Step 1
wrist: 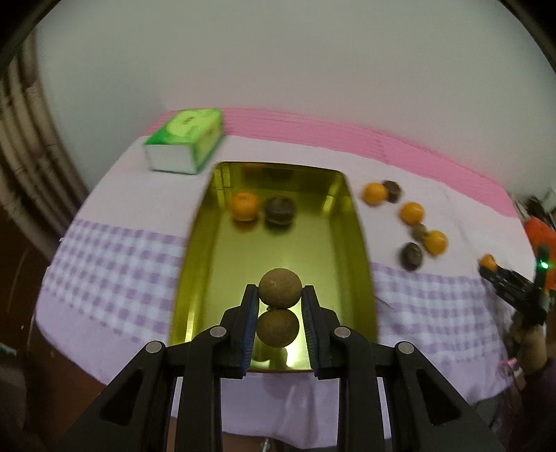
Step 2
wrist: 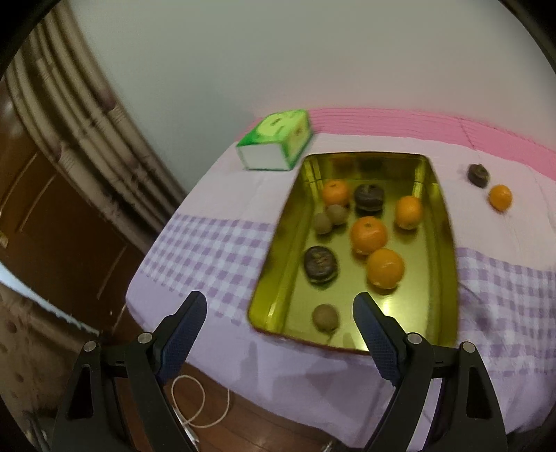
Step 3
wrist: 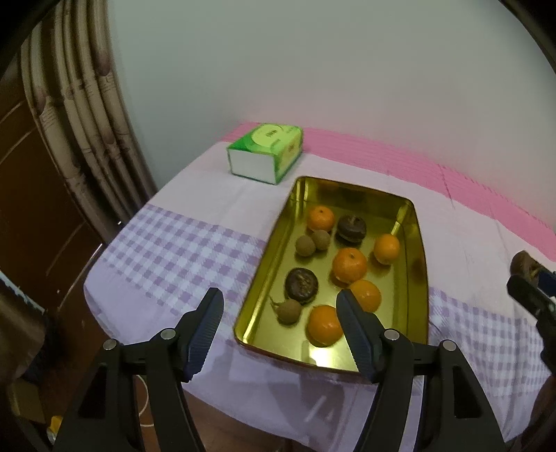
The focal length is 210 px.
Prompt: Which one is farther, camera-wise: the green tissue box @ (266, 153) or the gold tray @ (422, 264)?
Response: Of the green tissue box @ (266, 153) and the gold tray @ (422, 264), the camera is farther from the green tissue box.

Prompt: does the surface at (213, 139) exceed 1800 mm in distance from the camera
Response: No.

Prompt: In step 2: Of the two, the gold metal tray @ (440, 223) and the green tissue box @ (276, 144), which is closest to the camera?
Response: Comparing the gold metal tray @ (440, 223) and the green tissue box @ (276, 144), the smaller distance from the camera belongs to the gold metal tray.

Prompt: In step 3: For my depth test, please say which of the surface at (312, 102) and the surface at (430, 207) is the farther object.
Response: Of the surface at (312, 102) and the surface at (430, 207), the camera is farther from the surface at (312, 102).

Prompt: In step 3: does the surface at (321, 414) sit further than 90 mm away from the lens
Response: Yes.

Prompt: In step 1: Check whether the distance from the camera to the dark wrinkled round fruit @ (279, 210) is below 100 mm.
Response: No.

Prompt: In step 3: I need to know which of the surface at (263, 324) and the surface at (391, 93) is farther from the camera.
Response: Of the surface at (263, 324) and the surface at (391, 93), the more distant from the viewpoint is the surface at (391, 93).

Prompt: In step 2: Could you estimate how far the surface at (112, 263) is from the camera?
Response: From the lens, the surface at (112, 263) is about 1038 mm away.

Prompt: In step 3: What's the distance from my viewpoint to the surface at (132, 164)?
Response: The camera depth at the surface at (132, 164) is 963 mm.

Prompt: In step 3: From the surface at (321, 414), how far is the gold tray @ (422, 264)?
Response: The surface at (321, 414) and the gold tray @ (422, 264) sit about 215 mm from each other.

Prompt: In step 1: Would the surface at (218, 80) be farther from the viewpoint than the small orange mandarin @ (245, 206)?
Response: Yes.

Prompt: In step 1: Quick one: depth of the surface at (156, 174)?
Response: Seen from the camera, the surface at (156, 174) lies at a depth of 356 mm.

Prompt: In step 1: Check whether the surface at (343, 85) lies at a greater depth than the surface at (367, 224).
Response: Yes.

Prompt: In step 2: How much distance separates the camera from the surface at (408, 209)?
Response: The surface at (408, 209) appears at a camera distance of 227 mm.

